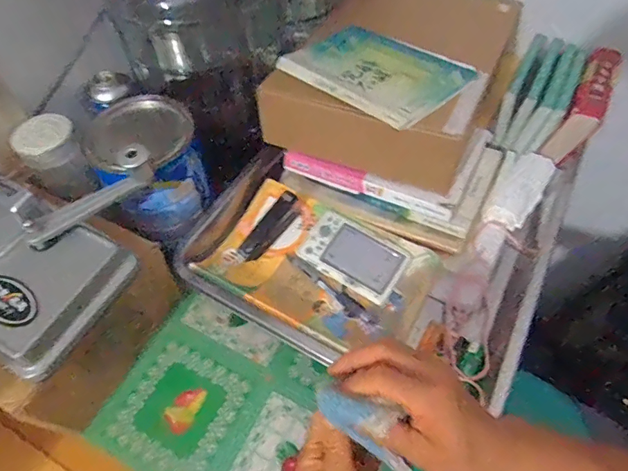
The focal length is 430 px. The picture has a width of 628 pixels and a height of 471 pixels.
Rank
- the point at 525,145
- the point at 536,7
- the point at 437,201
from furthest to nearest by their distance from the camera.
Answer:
the point at 536,7
the point at 525,145
the point at 437,201

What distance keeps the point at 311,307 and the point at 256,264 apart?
92mm

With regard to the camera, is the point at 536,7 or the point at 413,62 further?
the point at 536,7

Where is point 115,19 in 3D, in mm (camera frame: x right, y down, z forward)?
(-238, -259, 500)

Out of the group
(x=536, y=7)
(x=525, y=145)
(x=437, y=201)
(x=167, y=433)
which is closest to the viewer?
(x=167, y=433)

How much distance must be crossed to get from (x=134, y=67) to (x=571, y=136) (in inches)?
22.52

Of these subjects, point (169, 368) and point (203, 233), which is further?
point (203, 233)

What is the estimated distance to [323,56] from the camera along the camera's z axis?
57.0 cm

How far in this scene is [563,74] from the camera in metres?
0.600

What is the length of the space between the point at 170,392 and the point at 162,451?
2.45 inches

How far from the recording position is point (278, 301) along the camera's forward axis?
1.711 feet

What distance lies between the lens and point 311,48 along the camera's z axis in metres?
0.577

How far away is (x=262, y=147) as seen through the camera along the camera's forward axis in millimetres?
591

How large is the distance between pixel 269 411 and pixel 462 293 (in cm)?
26.7

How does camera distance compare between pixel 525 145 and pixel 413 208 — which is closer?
pixel 413 208

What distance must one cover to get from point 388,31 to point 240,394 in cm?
64.5

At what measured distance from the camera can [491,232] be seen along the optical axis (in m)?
0.566

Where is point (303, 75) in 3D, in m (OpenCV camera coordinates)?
(-0.014, -0.202, 0.539)

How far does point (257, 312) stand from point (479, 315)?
0.263 m

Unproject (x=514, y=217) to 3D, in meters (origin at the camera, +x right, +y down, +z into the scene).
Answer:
(0.258, -0.024, 0.567)

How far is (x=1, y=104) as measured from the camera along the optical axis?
452 mm

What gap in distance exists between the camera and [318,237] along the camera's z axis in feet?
1.825

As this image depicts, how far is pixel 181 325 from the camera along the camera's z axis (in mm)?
535
